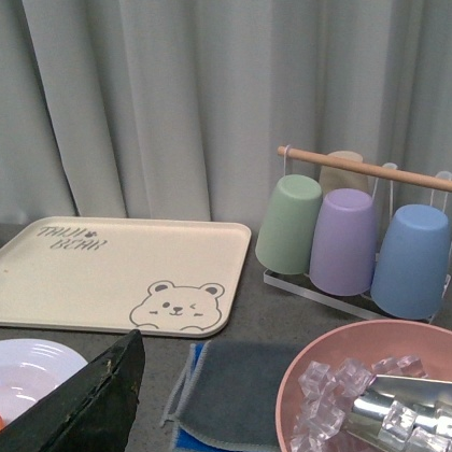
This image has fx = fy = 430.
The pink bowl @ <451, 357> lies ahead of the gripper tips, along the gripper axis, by 19.9 centimetres.
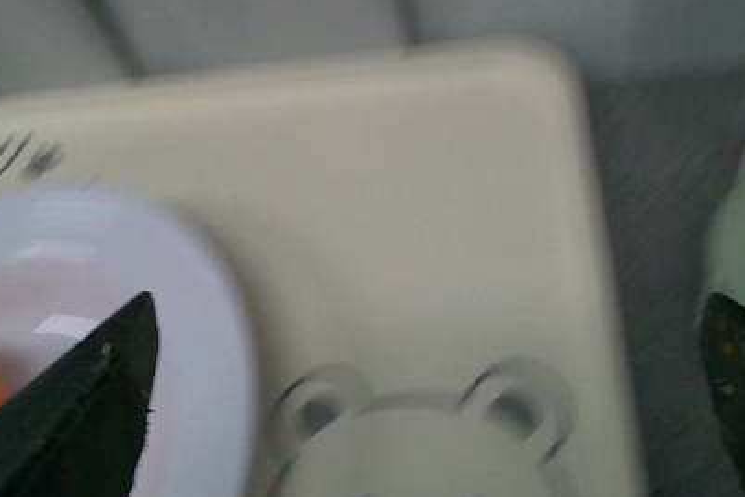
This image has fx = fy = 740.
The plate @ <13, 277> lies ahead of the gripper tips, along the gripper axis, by 17.5 centimetres.
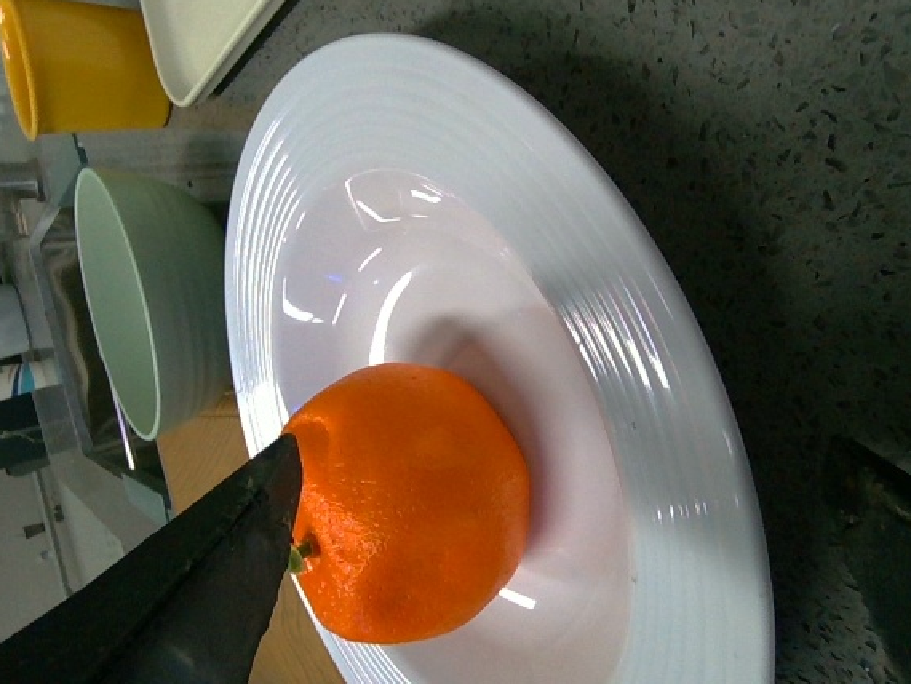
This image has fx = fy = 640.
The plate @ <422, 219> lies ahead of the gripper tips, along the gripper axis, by 8.9 centimetres.
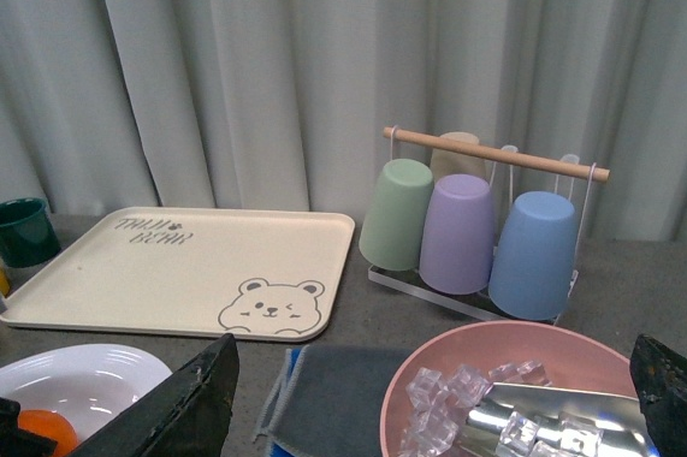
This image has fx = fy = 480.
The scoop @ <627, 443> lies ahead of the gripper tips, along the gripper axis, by 11.4 centimetres.
